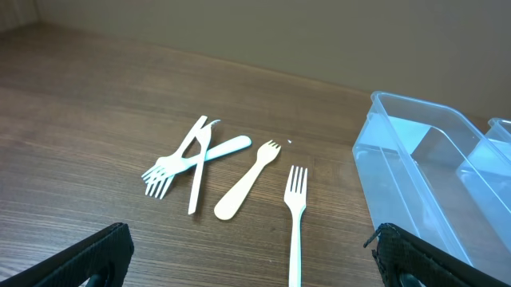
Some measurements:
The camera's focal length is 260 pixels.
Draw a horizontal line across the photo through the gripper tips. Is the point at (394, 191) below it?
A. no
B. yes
A. no
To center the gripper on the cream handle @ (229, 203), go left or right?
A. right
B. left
B. left
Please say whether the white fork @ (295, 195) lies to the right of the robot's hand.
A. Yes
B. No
A. Yes
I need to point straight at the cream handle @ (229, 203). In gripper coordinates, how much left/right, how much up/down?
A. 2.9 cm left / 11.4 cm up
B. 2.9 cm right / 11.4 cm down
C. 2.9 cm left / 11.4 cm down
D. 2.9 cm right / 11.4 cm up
C. 2.9 cm left / 11.4 cm down
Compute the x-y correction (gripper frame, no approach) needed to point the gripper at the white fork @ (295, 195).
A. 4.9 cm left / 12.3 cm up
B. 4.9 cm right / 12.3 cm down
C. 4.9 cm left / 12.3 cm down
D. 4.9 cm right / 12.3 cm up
B. 4.9 cm right / 12.3 cm down
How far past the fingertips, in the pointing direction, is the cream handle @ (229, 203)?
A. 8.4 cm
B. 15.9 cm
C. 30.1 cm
B. 15.9 cm
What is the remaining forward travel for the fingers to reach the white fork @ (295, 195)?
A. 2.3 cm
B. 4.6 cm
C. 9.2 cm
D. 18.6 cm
D. 18.6 cm
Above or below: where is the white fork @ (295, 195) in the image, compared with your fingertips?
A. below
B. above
B. above
